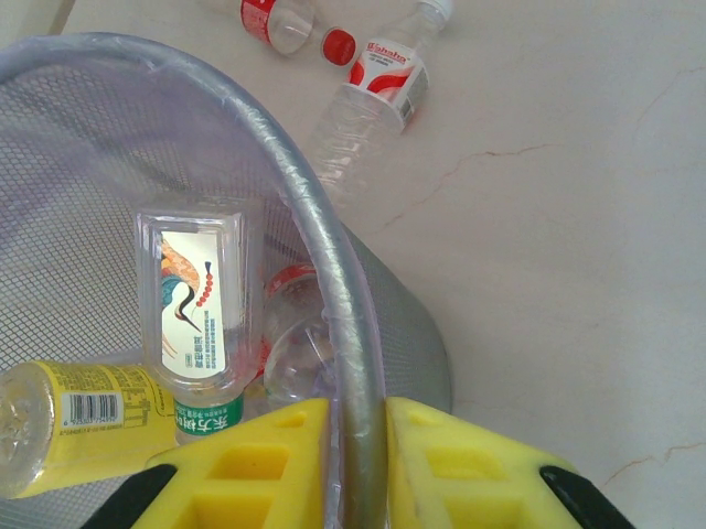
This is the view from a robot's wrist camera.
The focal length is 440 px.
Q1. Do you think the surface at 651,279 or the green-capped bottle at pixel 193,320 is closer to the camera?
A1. the green-capped bottle at pixel 193,320

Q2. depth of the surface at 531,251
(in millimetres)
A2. 346 millimetres

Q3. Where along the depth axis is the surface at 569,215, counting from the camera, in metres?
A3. 0.342 metres

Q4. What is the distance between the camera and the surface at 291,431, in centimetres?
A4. 7.4 centimetres

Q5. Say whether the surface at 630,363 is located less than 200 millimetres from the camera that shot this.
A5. no

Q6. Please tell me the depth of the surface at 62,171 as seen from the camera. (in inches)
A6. 8.3 inches

